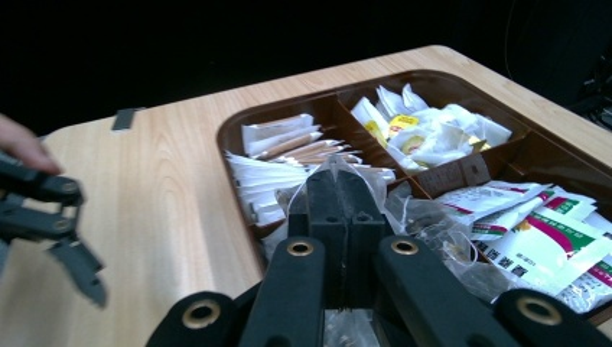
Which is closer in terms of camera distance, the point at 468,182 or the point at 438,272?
the point at 438,272

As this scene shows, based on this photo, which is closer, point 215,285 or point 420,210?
point 420,210

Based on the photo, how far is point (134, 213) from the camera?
0.286 meters

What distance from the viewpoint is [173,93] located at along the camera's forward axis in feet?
3.420

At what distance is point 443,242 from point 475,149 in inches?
4.32

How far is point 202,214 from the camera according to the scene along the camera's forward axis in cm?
28.2

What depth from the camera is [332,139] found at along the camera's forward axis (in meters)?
0.319

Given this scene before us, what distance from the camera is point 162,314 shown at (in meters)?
0.218

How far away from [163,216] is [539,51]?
5.247 ft

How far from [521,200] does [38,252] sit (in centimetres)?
37.8

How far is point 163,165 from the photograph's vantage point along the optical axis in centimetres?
33.2

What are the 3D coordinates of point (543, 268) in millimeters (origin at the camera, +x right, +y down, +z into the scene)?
(144, 57, 188)

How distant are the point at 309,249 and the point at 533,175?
0.924ft

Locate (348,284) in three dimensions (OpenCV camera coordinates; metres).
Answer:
(0.011, 0.028, 0.080)

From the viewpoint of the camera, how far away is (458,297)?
5.4 centimetres

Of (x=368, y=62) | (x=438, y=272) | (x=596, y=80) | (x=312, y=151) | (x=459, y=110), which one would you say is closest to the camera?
(x=438, y=272)

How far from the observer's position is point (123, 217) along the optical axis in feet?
0.927

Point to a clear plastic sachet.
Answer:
(420, 219)
